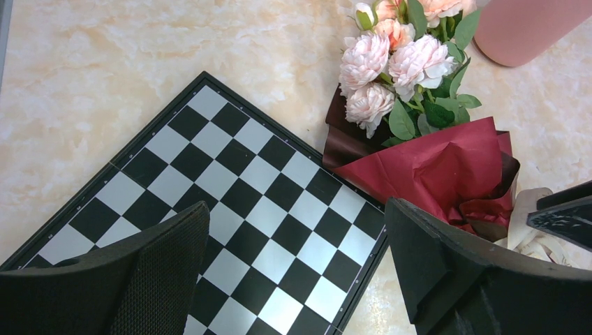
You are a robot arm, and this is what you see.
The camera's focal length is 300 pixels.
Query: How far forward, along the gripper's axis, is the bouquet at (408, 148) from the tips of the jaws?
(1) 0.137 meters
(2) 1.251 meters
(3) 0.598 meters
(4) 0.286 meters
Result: 1
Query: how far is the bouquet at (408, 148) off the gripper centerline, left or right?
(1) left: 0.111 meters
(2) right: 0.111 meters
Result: 2
